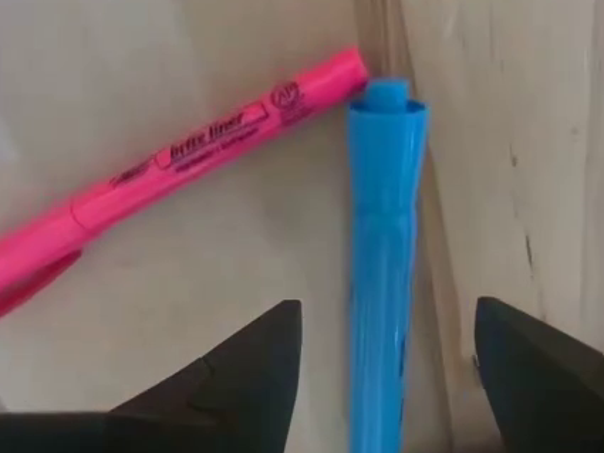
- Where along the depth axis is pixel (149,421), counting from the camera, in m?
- 0.039 m
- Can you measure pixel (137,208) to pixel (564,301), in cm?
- 12.9 cm
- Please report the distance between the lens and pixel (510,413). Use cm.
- 8.4 cm
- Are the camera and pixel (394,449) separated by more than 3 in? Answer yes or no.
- Yes
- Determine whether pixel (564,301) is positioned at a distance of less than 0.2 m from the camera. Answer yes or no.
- Yes
